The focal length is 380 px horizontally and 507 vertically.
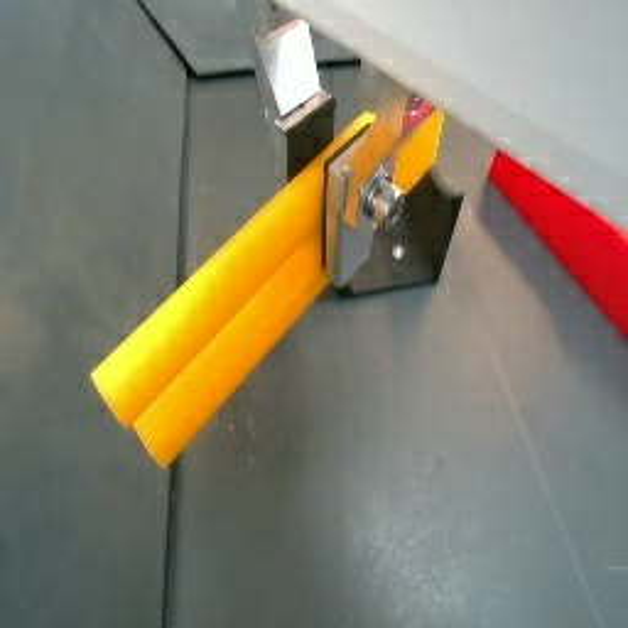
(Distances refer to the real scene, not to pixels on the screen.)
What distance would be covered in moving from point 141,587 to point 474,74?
0.241m

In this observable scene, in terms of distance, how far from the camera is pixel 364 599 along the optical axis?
8.91 inches

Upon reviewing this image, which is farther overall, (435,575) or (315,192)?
(435,575)

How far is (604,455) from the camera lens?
0.265 meters

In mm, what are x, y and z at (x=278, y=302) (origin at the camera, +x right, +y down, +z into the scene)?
(-10, -3, 140)

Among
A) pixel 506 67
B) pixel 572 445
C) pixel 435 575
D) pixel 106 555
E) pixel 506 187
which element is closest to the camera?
pixel 506 67

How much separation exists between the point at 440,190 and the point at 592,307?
15.6 centimetres

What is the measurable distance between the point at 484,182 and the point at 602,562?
271mm

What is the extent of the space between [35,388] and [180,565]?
115 mm

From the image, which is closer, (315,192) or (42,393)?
(315,192)

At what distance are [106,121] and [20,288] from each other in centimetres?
16.4

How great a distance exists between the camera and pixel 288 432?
0.901 feet

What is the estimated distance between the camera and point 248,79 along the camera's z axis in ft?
1.610

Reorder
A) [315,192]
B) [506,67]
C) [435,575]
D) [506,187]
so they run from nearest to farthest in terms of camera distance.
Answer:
[506,67]
[315,192]
[435,575]
[506,187]

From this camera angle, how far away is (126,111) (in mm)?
368

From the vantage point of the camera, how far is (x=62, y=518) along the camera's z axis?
199mm

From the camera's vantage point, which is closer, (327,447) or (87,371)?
(87,371)

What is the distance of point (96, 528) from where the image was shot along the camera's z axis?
0.209m

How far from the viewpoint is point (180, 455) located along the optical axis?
0.877ft

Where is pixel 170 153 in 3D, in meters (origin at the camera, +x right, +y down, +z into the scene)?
(-0.141, -0.124, 0.393)

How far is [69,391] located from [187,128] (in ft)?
0.958

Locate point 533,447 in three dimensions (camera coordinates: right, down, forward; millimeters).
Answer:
(160, 71, 267)

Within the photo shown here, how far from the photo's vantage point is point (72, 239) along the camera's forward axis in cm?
26.9
